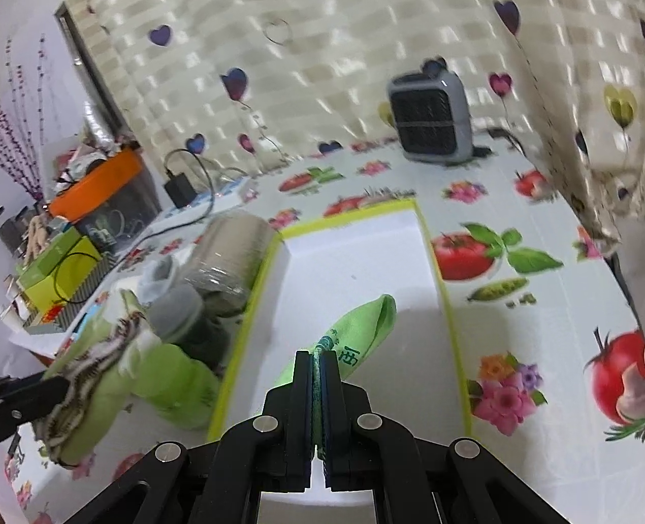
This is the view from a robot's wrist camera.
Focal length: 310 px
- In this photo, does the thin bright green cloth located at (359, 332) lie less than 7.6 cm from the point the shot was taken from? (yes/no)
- No
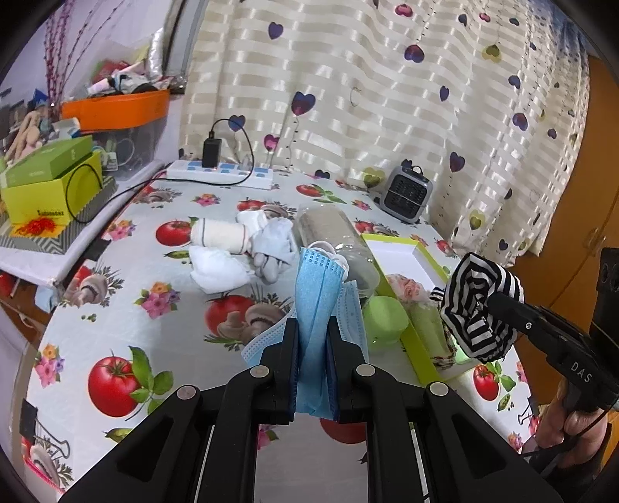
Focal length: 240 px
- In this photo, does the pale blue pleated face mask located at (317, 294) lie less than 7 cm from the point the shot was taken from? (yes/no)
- No
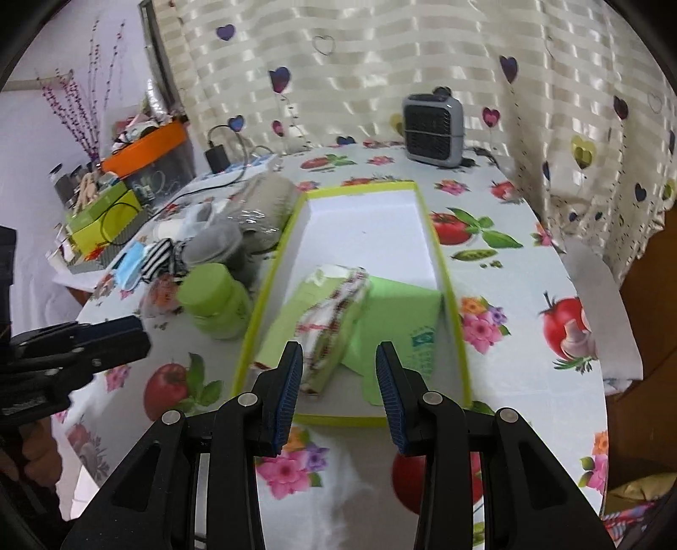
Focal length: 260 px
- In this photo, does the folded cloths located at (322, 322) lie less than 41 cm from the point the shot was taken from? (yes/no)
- Yes
